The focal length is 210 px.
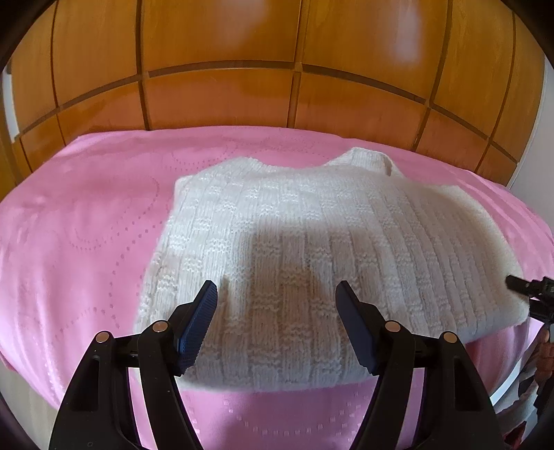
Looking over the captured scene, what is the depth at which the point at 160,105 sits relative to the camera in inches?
16.50

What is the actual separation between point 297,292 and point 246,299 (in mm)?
33

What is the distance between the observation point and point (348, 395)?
0.375 feet

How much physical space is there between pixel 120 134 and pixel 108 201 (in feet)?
1.110

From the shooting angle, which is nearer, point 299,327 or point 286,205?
point 299,327

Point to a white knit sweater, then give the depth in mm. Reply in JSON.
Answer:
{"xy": [312, 225], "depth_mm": 167}

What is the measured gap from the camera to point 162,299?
123 mm

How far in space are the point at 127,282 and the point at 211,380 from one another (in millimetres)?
120

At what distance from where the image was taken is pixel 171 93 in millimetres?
402

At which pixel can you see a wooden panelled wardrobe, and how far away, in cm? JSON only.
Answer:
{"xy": [222, 97], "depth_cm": 43.0}

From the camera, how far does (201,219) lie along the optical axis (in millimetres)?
169

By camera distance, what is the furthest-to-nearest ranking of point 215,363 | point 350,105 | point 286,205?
1. point 350,105
2. point 286,205
3. point 215,363

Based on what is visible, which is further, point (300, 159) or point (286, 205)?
point (300, 159)

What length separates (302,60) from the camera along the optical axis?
36.9cm

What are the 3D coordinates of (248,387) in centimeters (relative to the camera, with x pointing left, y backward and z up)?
(1.7, -10.3, -9.4)

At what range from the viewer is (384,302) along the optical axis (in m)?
0.131

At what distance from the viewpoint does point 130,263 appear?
0.172 meters

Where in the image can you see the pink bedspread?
[87, 225]

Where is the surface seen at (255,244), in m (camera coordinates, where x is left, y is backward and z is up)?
(0.015, -0.154, -0.010)

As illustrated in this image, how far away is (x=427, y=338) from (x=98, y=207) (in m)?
0.357
